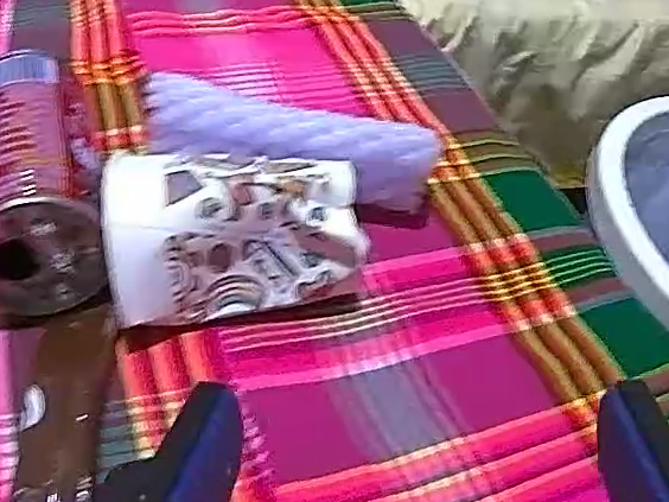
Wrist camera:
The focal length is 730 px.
If someone viewed this photo upside down, would the printed paper cup look higher than the ridged white roll to them? yes
To lose sight of the printed paper cup as quickly as possible by panning, which way should the camera go, left or right? right
